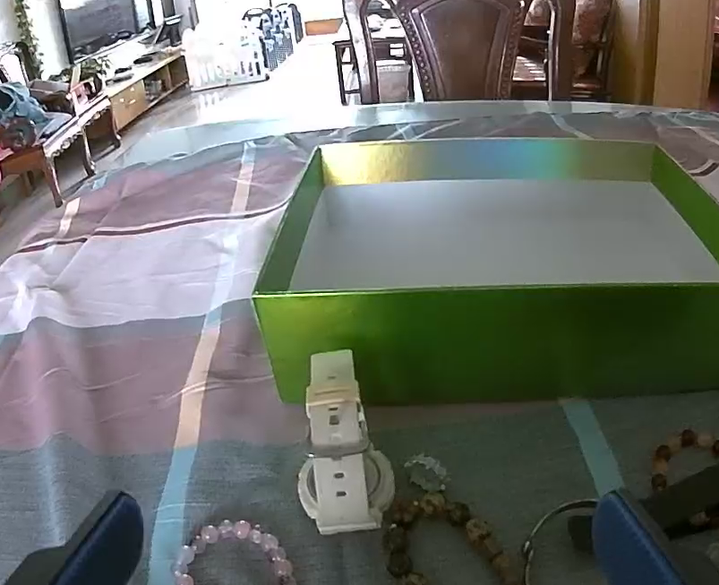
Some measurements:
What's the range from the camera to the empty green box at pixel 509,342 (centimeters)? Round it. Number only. 26
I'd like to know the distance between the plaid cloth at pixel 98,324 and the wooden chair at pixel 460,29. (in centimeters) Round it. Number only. 89
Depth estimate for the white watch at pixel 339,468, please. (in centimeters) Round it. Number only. 20
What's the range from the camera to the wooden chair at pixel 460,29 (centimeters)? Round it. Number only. 98
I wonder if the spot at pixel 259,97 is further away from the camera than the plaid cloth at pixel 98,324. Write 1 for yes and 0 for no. 1
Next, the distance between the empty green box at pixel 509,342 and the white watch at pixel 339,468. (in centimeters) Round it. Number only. 11
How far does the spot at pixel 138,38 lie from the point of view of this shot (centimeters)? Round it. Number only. 428
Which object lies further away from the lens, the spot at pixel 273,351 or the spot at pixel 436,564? spot at pixel 273,351
